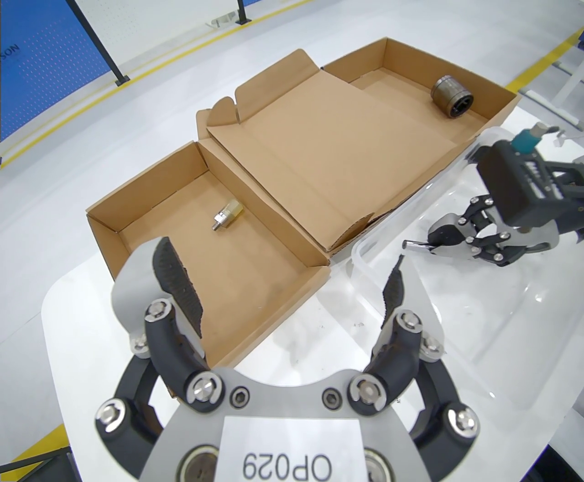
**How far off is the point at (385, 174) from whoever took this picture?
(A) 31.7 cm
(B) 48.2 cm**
A

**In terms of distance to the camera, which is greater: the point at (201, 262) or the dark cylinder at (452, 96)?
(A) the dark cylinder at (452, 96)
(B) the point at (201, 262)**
A

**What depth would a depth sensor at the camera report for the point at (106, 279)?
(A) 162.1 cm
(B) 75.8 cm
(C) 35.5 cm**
C

